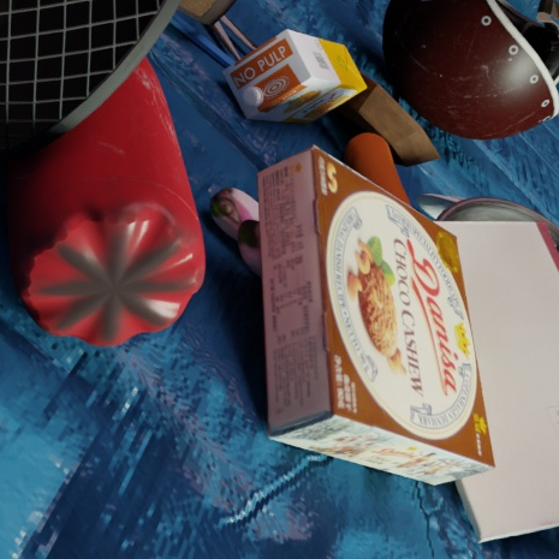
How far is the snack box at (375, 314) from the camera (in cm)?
58.0
